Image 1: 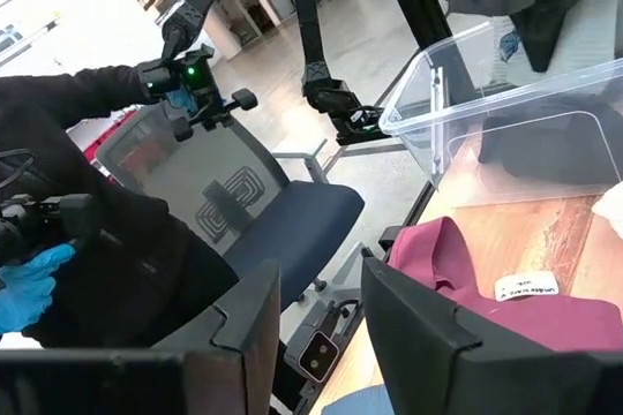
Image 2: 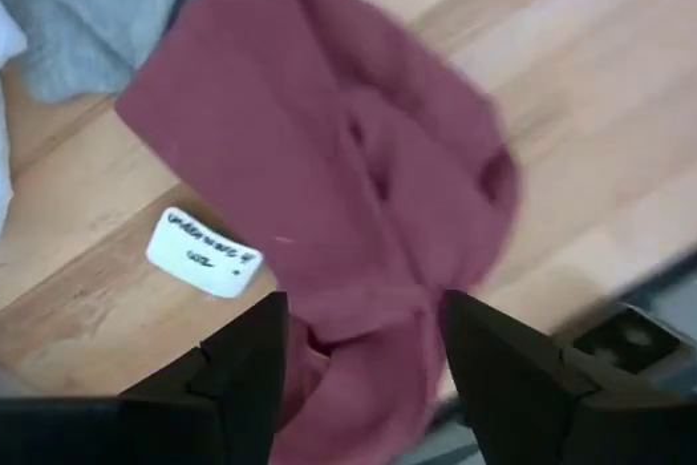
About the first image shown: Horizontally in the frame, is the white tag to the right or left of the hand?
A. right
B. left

A.

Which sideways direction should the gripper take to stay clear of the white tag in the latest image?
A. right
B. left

A.

